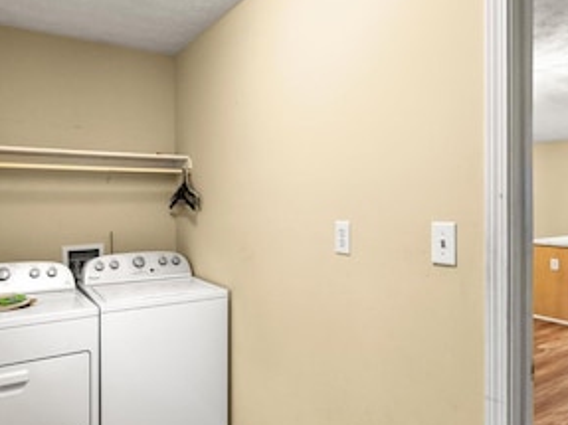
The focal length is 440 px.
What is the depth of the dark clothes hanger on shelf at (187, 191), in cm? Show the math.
Edge pixels: (189, 170), (189, 210)
True span ≈ 26.1 cm
Apparent span = 210 - 170 = 40 px
Distance = focal length × true span / apparent span = 440 × 26.1 / 40 = 287.1 cm
